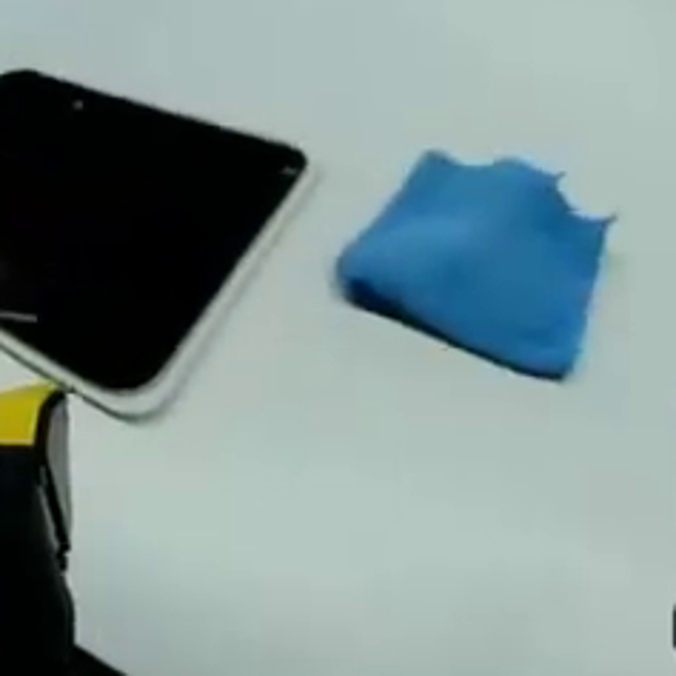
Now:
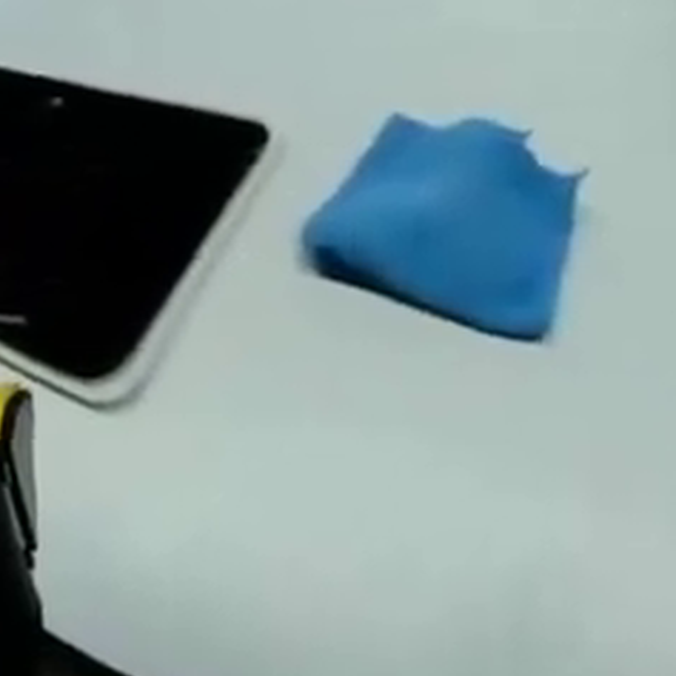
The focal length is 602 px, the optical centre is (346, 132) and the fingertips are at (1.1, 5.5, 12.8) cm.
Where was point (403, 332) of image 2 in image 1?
[429, 365]
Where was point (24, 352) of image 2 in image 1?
[52, 358]
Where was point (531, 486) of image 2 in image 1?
[544, 520]
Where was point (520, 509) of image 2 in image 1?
[531, 541]
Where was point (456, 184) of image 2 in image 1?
[489, 223]
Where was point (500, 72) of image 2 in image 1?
[534, 113]
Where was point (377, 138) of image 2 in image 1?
[413, 173]
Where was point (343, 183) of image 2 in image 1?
[379, 216]
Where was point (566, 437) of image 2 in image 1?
[580, 475]
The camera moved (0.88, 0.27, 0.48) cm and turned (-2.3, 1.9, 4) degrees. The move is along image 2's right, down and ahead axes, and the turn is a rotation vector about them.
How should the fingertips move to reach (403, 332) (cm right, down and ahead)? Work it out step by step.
Same point in image 1: (429, 365)
Lens distortion: too large to triangulate
Estimated depth ≈ 21.1 cm
Right of the camera ≈ 2.1 cm
Down from the camera ≈ 7.3 cm
Offset = (right, down, depth) − fingertips = (2.1, 7.3, 21.1) − (1.1, 5.5, 12.8) = (1.0, 1.8, 8.3) cm
Between the fingers? no
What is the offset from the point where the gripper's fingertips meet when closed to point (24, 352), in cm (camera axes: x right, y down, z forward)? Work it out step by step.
Same point in image 1: (52, 358)
Lens distortion: too large to triangulate
Estimated depth ≈ 18.8 cm
Right of the camera ≈ -11.9 cm
Down from the camera ≈ 8.1 cm
Offset = (right, down, depth) − fingertips = (-11.9, 8.1, 18.8) − (1.1, 5.5, 12.8) = (-13.0, 2.6, 6.0) cm
Between the fingers? no
